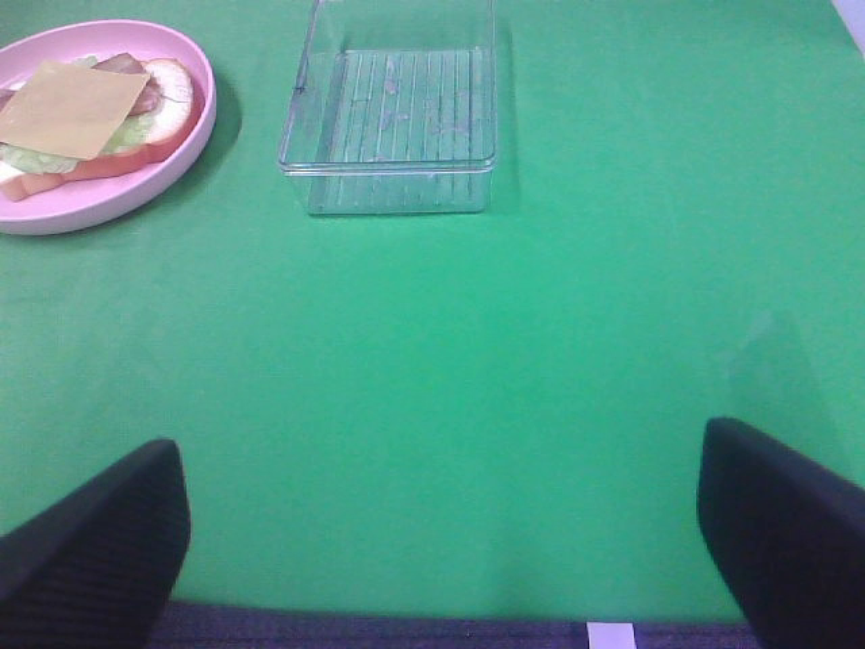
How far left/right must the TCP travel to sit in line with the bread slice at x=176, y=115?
Left by 16.9cm
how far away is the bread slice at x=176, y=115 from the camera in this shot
47.3cm
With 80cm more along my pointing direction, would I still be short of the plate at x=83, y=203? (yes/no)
No
